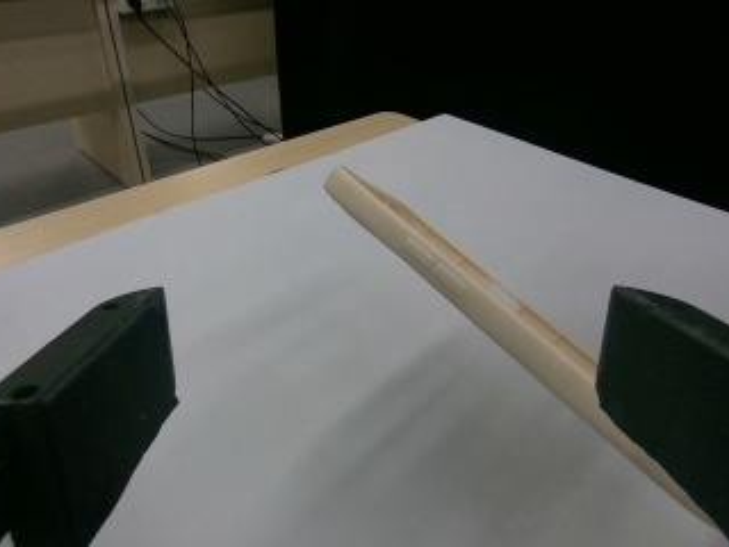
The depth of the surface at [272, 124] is 202.3 centimeters.
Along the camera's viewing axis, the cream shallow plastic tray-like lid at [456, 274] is 17.0 centimeters out.
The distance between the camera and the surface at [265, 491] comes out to 22.8 centimeters.
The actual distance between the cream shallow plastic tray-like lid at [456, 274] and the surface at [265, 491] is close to 14.0 centimeters.
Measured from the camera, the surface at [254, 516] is 21.8 centimeters away.
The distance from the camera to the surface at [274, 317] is 32.4 centimeters.
